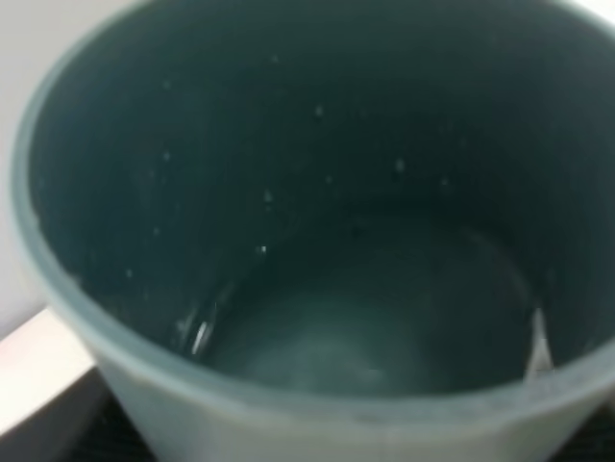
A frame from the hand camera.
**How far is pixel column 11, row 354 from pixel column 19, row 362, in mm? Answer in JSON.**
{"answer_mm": 16}

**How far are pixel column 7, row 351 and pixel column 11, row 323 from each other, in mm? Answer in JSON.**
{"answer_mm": 39}

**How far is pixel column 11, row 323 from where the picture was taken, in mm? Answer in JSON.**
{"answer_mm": 486}

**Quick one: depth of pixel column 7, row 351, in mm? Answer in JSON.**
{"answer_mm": 453}

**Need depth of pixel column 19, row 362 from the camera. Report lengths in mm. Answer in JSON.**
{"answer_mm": 439}

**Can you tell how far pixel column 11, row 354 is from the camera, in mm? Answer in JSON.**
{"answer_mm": 449}

